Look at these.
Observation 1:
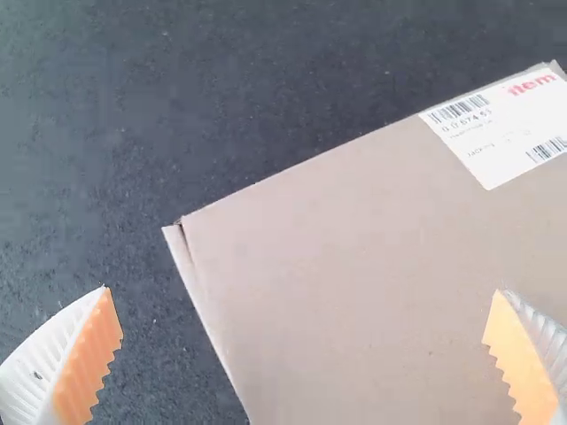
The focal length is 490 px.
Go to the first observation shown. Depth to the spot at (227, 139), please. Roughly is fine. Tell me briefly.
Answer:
Roughly 268 mm from the viewpoint.
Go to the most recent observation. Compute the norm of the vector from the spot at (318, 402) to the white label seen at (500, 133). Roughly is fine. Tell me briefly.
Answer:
I'd say 117 mm.
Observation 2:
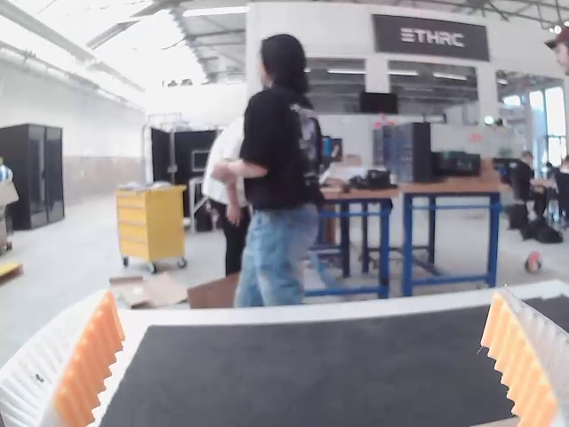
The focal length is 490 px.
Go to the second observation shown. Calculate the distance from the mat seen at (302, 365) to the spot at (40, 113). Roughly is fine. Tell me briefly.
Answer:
Somewhere around 7980 mm.
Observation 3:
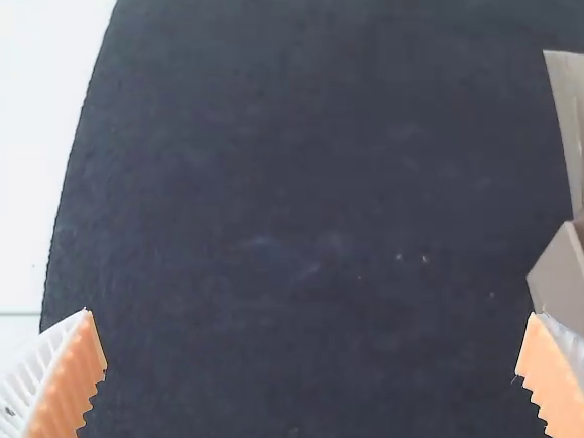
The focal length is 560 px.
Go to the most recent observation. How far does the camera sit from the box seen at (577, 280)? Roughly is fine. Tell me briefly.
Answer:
Roughly 328 mm from the viewpoint.
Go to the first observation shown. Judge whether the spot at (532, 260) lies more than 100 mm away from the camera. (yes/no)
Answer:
yes
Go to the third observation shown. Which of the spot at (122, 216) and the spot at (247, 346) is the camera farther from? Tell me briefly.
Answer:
The spot at (122, 216), I'd say.
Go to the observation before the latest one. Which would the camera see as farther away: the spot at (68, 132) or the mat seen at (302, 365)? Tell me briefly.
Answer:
The spot at (68, 132) is the farther one.
